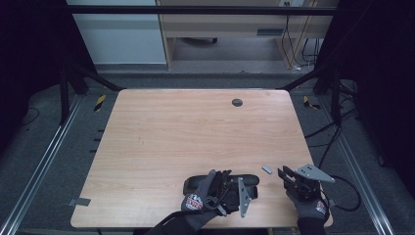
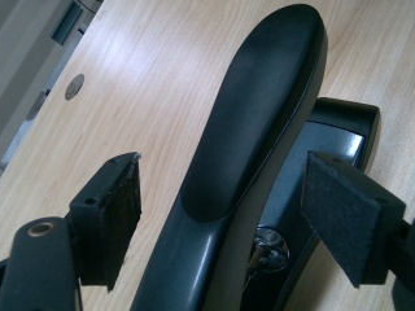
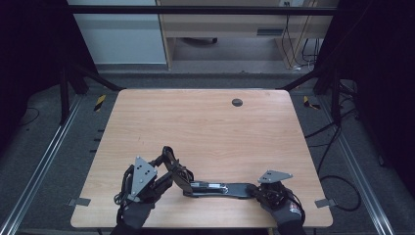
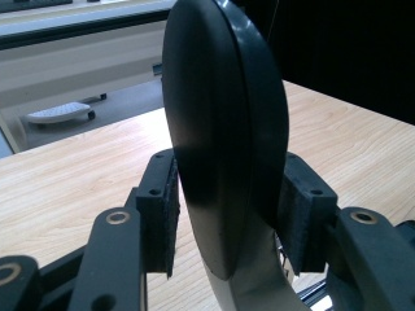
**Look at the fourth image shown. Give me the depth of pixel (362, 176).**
Looks like 39 cm.

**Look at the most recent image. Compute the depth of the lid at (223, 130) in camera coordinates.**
7 cm or so.

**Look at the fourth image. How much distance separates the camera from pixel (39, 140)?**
The depth is 170 cm.

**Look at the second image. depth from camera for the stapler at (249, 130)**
Approximately 11 cm.

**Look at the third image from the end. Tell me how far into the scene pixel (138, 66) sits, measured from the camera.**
36 cm, roughly.

